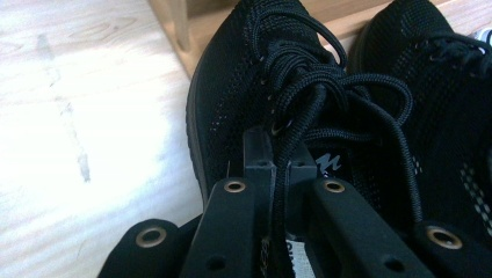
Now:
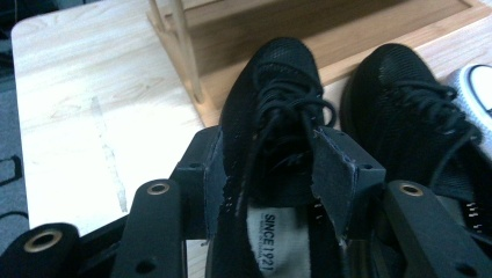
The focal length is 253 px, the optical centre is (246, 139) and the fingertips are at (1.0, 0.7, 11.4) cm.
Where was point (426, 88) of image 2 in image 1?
[462, 42]
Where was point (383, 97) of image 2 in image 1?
[409, 52]
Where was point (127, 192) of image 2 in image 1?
[89, 159]
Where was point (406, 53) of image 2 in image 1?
[429, 7]
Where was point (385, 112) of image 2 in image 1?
[415, 69]
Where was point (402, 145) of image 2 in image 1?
[441, 105]
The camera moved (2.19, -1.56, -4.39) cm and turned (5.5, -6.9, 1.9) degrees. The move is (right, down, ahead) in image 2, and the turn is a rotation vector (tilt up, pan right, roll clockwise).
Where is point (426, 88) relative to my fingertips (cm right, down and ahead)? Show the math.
Same point in image 1: (462, 42)
Lens distortion: small
Corrected for the turn = (462, 42) rotated by (-5.5, 6.9, -1.9) degrees = (508, 51)
Shift in x = 508 - 426 = 82 px
Pixels from centre = 508 - 246 = 262 px
Depth = (focal length · move right - pixels from centre · move ahead) / shift = (253 · 2.19 - 262 · (-4.39)) / 82 = (554.07 - (-1150.18)) / 82 = 1704.25 / 82 = 20.8 cm
Right of the camera ≈ 15.0 cm
Down from the camera ≈ -4.2 cm
Offset = (right, down, depth) - fingertips = (15.0, -4.2, 20.8) - (1.0, 0.7, 11.4) = (14.0, -4.9, 9.4) cm
Between the fingers? no
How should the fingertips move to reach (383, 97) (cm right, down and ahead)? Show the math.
Same point in image 1: (409, 52)
Lens distortion: small
Corrected for the turn = (409, 52) rotated by (-5.5, 6.9, -1.9) degrees = (447, 66)
Shift in x = 447 - 383 = 64 px
Pixels from centre = 447 - 246 = 201 px
Depth = (focal length · move right - pixels from centre · move ahead) / shift = (253 · 2.19 - 201 · (-4.39)) / 64 = (554.07 - (-882.39)) / 64 = 1436.46 / 64 = 22.4 cm
Right of the camera = (x - centre x) · depth / focal length = (383 - 246) · 22.4 / 253 = 12.1 cm
Down from the camera = (y - centre y) · depth / focal length = (97 - 139) · 22.4 / 253 = -3.7 cm
Offset = (right, down, depth) - fingertips = (12.1, -3.7, 22.4) - (1.0, 0.7, 11.4) = (11.1, -4.4, 11.0) cm
Between the fingers? no
